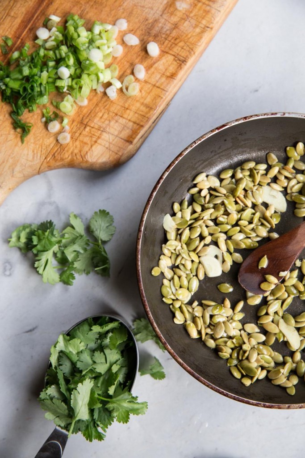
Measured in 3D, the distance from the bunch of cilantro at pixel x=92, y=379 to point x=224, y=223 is 0.174 meters.
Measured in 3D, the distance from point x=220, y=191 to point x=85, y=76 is 0.153 meters.
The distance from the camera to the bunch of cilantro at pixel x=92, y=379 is 0.535 meters.
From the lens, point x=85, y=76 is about 0.549 meters away.
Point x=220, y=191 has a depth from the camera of 0.564 meters.
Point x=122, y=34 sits 0.562 meters from the camera.
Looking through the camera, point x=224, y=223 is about 0.564 meters away.
